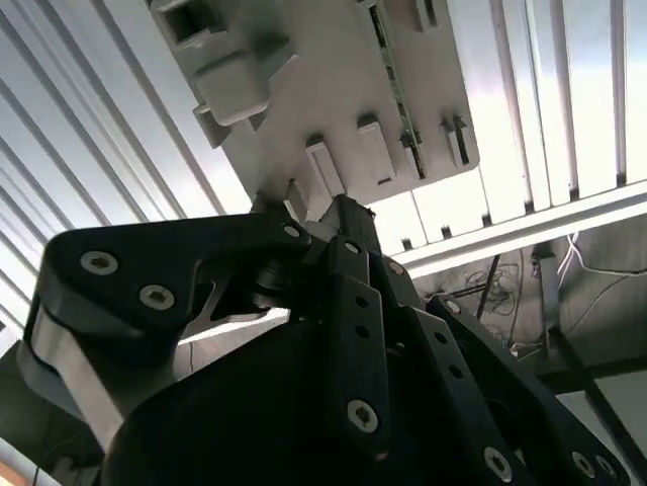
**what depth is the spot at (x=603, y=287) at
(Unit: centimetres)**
141.3 cm

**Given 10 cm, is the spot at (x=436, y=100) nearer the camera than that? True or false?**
false

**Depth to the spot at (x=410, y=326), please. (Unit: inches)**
3.9 in

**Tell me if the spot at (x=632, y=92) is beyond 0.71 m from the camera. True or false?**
false

